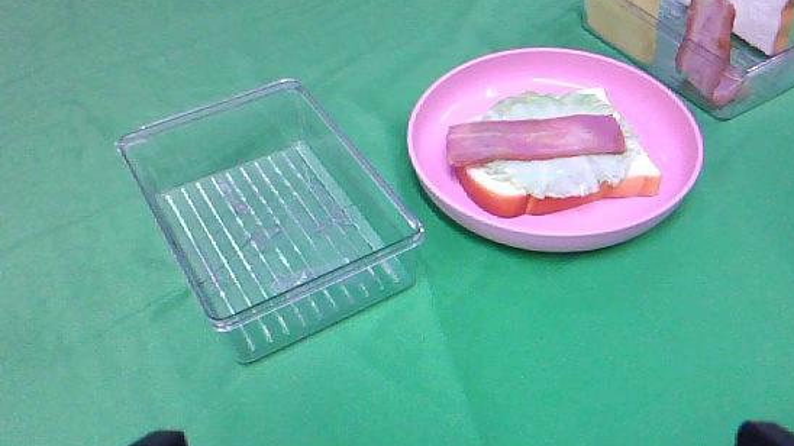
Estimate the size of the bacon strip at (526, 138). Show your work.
Actual size ≈ 12.4 cm
Edge pixels: (448, 145), (620, 131)
Apparent size = √((620 − 448)² + (145 − 131)²) = 173 px
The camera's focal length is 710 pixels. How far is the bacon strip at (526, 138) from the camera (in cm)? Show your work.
Distance from the camera = focal length × actual size / apparent size = 710 × 12.4 / 173 = 50.9 cm
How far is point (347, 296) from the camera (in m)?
0.433
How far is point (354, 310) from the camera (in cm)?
44.6
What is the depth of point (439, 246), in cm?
48.7
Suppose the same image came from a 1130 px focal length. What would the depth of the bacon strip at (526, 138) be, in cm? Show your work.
Distance from the camera = focal length × actual size / apparent size = 1130 × 12.4 / 173 = 81.0 cm
